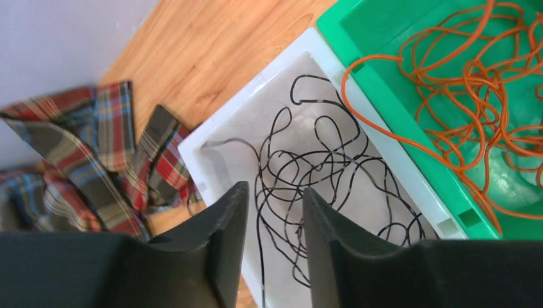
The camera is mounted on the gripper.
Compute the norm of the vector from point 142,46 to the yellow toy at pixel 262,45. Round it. no yellow toy in view
What's the range from the camera to point 29,58? Round it. 28 cm
depth from camera for the white bin at pixel 261,85
Round it. 16 cm
Let me know the depth of point 440,81. Round it. 17 cm
